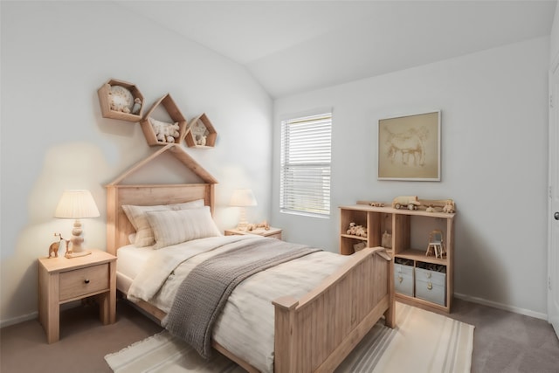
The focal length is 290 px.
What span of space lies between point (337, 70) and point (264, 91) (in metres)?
1.25

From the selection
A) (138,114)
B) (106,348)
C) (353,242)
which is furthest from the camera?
(353,242)

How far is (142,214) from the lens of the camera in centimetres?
281

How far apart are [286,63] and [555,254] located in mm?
3405

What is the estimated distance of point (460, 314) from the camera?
2.68 metres

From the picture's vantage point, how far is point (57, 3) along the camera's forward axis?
8.07 feet

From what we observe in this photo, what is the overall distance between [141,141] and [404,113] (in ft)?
9.62

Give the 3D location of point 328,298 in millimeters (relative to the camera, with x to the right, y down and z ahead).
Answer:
(286, 649, 1688)

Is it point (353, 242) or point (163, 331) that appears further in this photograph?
point (353, 242)

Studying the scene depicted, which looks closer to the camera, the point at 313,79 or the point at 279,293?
the point at 279,293

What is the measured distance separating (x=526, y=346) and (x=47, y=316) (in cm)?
353

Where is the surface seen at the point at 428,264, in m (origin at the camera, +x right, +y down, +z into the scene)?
(1.57, 0.82, 3.06)

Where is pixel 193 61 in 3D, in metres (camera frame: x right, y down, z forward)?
(-1.03, -1.50, 3.50)

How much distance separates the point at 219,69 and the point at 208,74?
0.21 m

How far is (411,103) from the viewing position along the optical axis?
10.8ft

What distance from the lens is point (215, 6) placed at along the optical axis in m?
2.89

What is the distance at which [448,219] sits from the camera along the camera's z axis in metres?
2.70

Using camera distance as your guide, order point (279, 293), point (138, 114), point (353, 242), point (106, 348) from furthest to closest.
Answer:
point (353, 242) → point (138, 114) → point (106, 348) → point (279, 293)

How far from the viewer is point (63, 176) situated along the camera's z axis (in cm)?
254

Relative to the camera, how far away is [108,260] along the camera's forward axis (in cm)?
237

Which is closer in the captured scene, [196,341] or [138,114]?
[196,341]

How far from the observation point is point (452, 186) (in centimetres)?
304

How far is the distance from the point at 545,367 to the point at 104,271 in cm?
325
